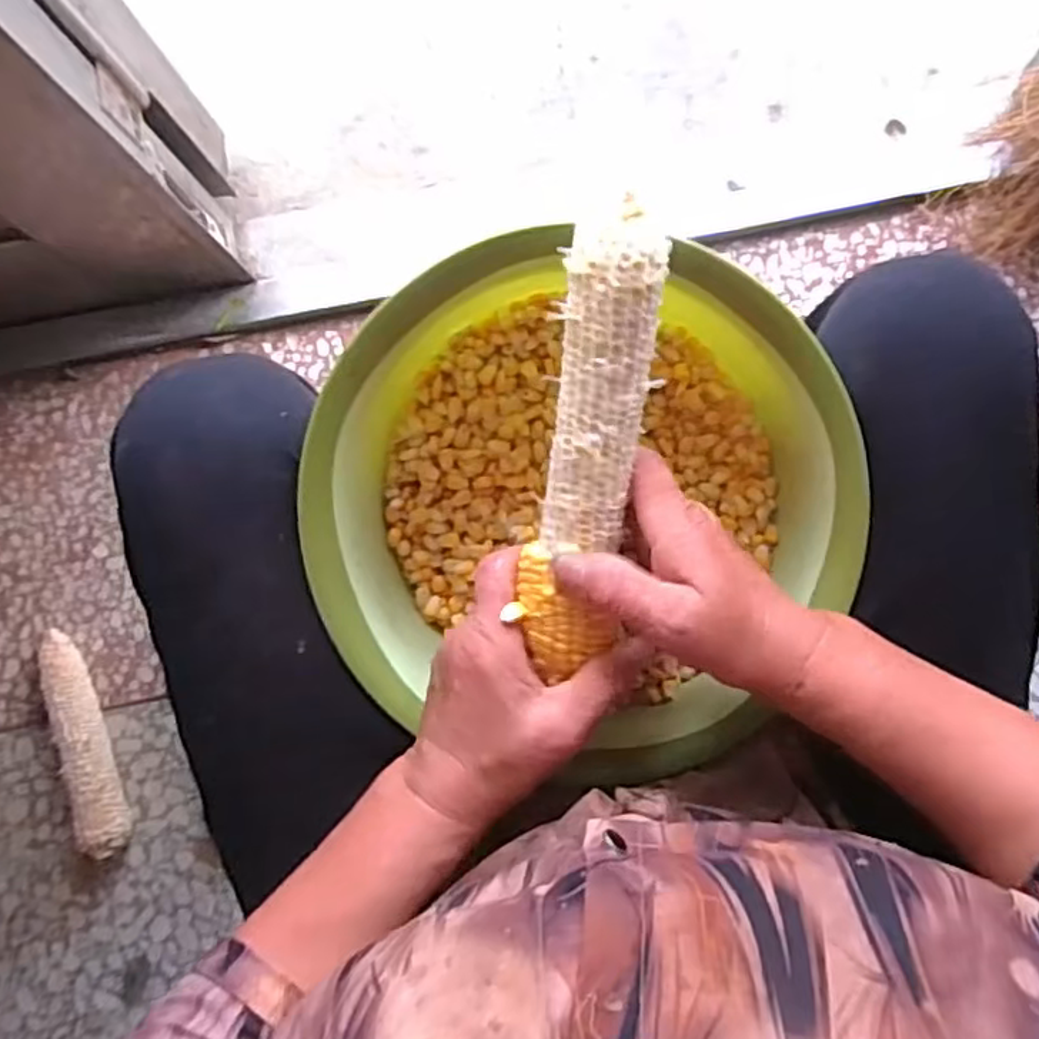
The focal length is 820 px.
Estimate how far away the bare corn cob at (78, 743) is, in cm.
78.3
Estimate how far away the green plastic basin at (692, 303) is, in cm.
41.4
